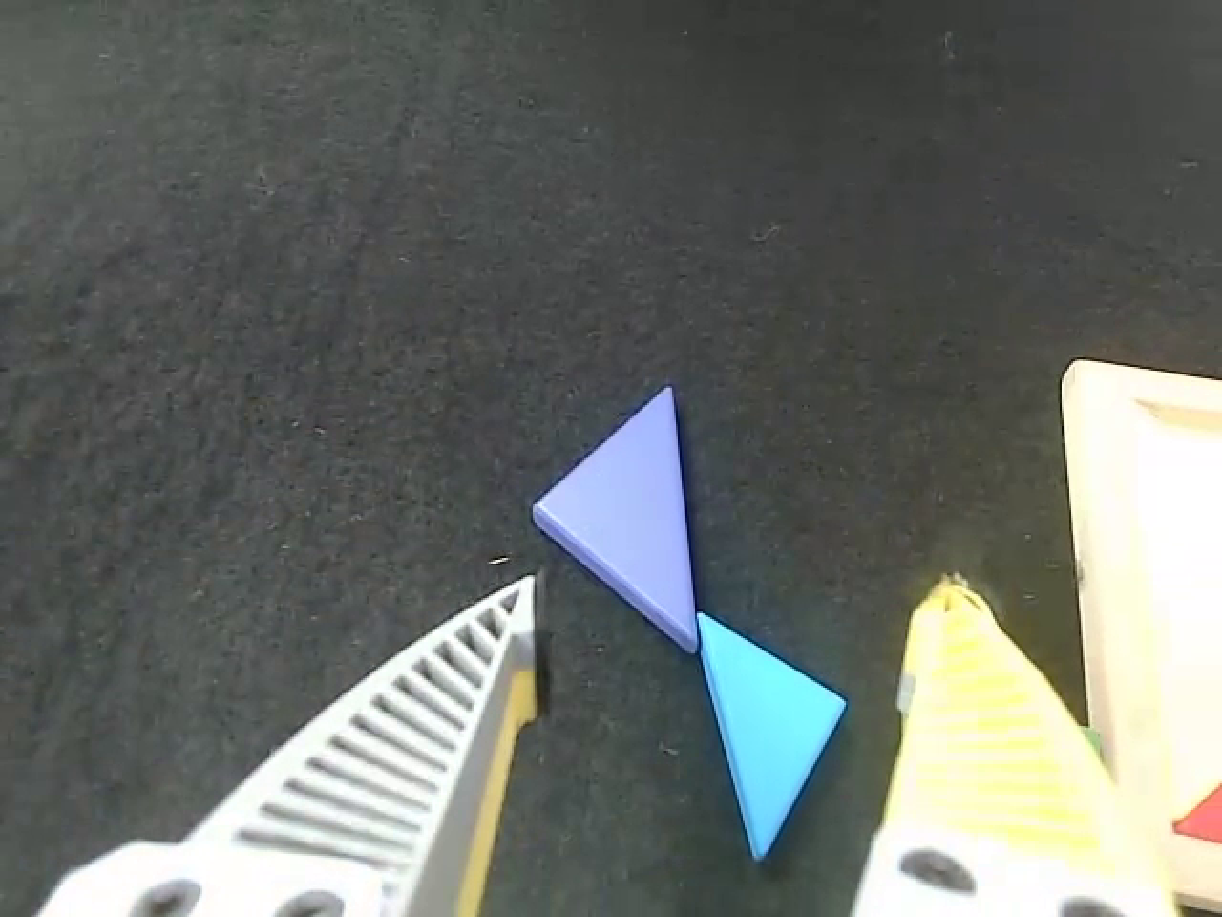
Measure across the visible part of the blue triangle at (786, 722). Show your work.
Real span ≈ 2.5 cm
Edge pixels: (723, 739), (845, 707)
Span in the image = √((845 - 723)² + (739 - 707)²) = 126 px
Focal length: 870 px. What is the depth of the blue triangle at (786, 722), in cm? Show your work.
Distance from the camera = focal length × real span / span in the image = 870 × 2.5 / 126 = 17.3 cm
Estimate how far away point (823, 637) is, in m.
0.19
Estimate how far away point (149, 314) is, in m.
0.24
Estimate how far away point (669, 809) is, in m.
0.17
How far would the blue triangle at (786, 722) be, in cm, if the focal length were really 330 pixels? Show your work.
Distance from the camera = focal length × real span / span in the image = 330 × 2.5 / 126 = 6.5 cm
